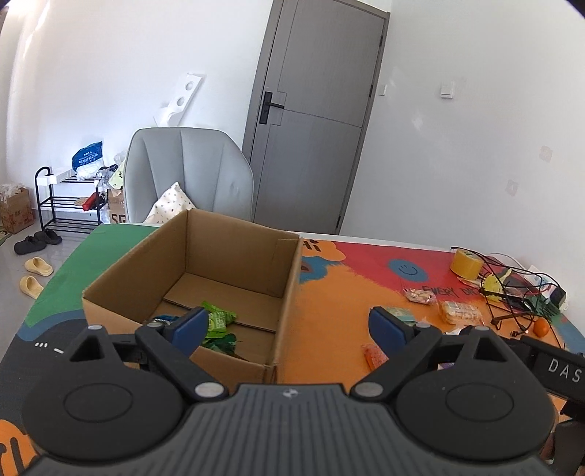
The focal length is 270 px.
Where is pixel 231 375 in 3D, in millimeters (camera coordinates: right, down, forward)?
(-36, 80, 152)

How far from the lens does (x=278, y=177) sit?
1.91 meters

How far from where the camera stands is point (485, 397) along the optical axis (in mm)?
47

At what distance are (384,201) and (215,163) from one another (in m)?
1.09

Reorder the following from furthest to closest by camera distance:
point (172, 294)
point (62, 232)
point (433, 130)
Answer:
point (62, 232) > point (433, 130) > point (172, 294)

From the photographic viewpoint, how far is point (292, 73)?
157.3cm

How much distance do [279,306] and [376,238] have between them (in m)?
1.44

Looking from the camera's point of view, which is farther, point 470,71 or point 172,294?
point 470,71

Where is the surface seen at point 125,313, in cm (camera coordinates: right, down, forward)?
(-15.4, 6.4, 21.7)

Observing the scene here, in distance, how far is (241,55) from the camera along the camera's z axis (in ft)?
4.78

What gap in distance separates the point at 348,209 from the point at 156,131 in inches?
62.33

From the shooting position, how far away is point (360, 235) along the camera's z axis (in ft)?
6.13

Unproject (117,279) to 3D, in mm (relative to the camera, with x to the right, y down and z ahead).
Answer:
(-148, 29, 199)

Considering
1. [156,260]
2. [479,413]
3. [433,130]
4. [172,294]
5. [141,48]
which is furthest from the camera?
[141,48]

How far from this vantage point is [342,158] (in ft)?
6.34

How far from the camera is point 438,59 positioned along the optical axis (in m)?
1.04

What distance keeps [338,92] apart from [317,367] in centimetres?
188.9

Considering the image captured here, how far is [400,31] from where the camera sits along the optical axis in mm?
1321

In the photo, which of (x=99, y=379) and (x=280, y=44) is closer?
(x=99, y=379)

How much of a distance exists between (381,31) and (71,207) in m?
2.71

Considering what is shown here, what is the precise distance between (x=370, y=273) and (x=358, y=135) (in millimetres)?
1673

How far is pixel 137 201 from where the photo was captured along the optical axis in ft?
2.23

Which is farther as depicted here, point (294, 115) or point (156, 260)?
point (294, 115)
